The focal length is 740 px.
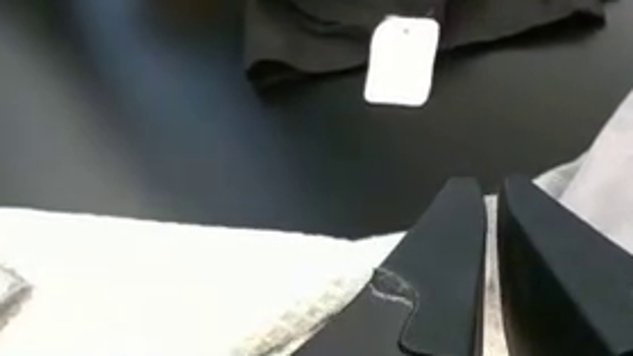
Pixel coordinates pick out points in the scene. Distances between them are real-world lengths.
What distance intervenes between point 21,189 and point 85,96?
0.070 meters

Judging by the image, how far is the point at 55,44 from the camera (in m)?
0.518

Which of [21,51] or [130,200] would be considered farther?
[21,51]

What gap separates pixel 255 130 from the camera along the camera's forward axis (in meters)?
0.404

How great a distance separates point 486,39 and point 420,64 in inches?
1.54

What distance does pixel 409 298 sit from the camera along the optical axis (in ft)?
0.229

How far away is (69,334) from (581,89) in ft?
0.855

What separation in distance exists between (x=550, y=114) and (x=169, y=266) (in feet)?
0.629

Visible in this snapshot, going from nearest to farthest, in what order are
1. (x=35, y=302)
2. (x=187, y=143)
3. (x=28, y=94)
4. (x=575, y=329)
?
(x=575, y=329), (x=35, y=302), (x=187, y=143), (x=28, y=94)

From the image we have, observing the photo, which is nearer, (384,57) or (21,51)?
(384,57)

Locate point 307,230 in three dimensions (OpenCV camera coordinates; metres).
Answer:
(-0.003, 0.023, 0.351)

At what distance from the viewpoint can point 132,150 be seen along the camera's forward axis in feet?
1.392

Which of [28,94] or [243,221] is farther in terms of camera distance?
[28,94]

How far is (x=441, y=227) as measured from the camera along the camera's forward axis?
8.6cm

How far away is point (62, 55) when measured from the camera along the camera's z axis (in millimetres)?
507

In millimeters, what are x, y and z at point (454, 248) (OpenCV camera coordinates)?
(15, 8, 80)

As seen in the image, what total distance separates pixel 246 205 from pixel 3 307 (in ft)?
0.372

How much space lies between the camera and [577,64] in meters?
0.362

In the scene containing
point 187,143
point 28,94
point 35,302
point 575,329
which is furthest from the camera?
point 28,94

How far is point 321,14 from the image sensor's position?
0.433 metres

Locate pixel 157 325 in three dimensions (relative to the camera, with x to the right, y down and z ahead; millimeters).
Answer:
(-65, 61, 333)

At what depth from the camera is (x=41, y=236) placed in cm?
38.3

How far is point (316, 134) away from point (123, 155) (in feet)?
0.364
